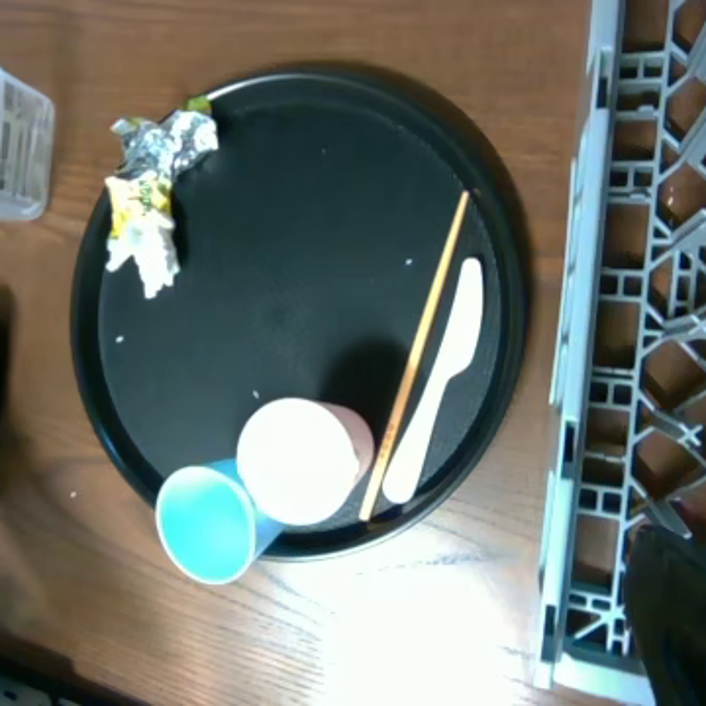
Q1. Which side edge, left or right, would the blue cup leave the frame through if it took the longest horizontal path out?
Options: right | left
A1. right

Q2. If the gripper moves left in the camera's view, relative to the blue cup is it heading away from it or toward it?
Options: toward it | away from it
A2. toward it

